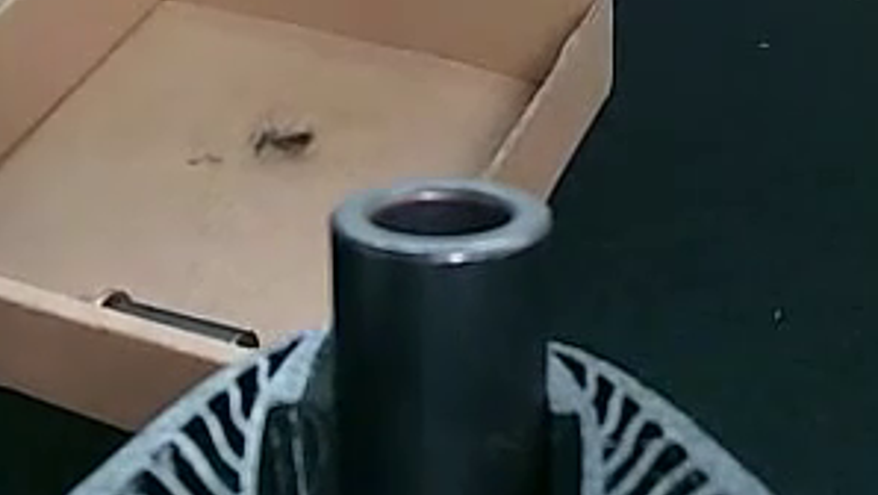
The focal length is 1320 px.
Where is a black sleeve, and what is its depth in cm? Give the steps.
Location: (434, 396)
Edges: (337, 403), (546, 403)
Apparent size = 546 - 337 = 209 px
Actual size ≈ 1.9 cm
Distance from the camera = focal length * actual size / apparent size = 1320 * 1.9 / 209 = 12.0 cm
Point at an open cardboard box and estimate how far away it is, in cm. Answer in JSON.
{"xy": [207, 151], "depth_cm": 37.5}
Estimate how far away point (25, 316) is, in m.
0.283
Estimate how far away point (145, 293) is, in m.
0.335
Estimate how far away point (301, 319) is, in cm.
32.5
